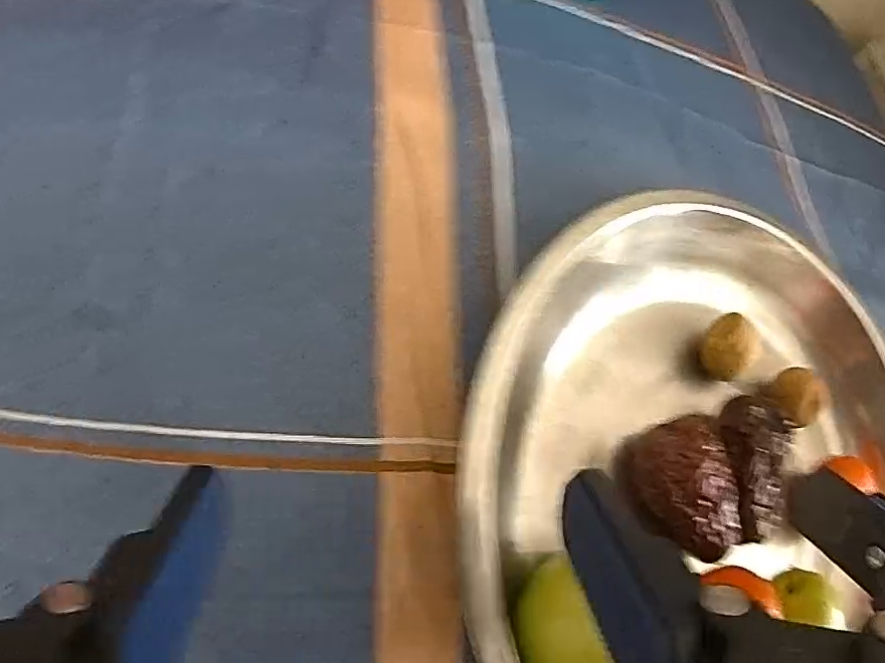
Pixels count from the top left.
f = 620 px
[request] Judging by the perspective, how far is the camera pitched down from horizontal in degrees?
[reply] 63°
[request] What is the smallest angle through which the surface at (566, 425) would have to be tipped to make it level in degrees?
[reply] 8°
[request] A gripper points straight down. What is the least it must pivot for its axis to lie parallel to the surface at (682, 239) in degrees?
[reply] 35°
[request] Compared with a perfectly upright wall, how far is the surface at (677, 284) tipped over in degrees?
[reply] 57°
